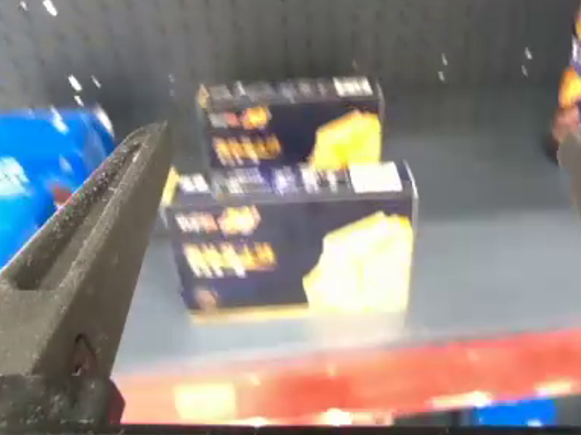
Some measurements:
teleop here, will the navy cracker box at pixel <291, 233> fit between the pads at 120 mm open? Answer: no
